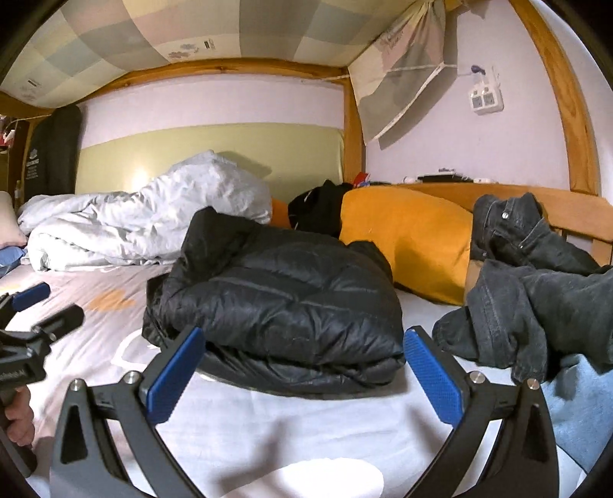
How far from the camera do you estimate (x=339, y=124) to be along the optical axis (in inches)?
41.52

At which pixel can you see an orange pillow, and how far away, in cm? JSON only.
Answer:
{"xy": [406, 237], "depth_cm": 44.0}

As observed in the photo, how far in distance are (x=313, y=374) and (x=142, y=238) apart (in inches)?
24.65

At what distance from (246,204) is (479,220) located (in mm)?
578

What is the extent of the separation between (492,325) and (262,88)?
1.23 meters

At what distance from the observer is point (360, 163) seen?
42.42 inches

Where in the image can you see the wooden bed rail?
[574,207]

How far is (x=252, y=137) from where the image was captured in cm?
97.3

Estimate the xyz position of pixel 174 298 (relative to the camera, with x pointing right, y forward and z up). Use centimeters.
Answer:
(-12.0, 19.2, -3.8)

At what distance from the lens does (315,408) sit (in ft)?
0.58

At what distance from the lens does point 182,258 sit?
23.0 cm

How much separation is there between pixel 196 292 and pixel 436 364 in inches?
7.62

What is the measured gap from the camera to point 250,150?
3.233 feet

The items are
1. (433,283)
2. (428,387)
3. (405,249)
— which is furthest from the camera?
(405,249)

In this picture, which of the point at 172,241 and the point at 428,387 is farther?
the point at 172,241

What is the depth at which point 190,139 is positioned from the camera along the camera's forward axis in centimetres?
89.6

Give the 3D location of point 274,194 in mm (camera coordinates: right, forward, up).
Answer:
(-139, 1060, 299)

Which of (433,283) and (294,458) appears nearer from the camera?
(294,458)

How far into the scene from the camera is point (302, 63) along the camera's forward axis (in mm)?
862
